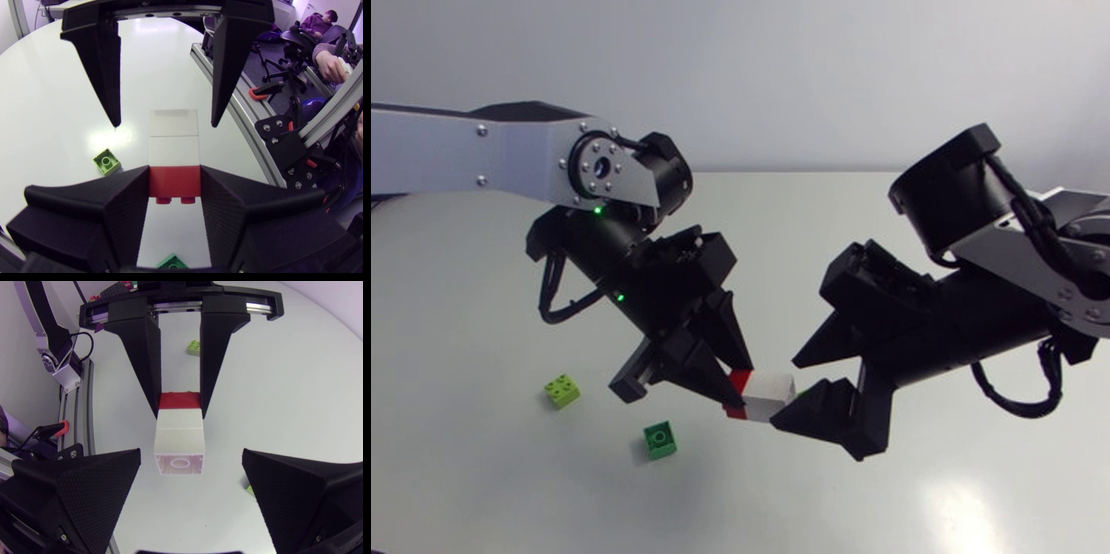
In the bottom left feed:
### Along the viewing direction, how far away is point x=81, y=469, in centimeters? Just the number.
5.5

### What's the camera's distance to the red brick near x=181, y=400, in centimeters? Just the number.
13.0

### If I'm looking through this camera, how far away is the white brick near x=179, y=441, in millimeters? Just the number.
104

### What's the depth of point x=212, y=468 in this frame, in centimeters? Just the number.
25.4

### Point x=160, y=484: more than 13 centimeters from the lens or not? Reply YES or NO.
YES

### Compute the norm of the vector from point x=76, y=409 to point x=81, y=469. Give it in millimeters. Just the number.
337

